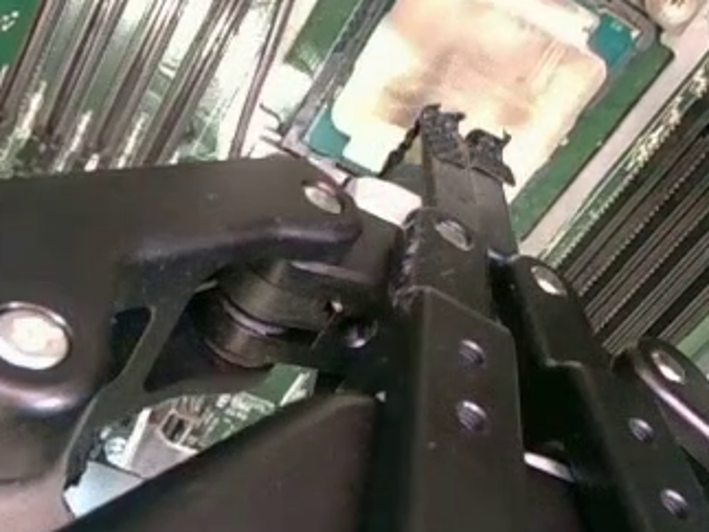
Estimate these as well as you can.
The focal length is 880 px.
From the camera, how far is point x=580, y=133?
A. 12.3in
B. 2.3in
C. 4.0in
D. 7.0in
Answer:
D
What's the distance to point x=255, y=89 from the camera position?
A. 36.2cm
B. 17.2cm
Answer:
B
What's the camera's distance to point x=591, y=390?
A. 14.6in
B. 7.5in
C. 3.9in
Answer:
C
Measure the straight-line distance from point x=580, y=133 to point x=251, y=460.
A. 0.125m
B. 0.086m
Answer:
A
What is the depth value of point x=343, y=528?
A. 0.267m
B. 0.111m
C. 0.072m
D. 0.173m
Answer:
C
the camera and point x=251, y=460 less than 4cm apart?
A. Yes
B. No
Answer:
B
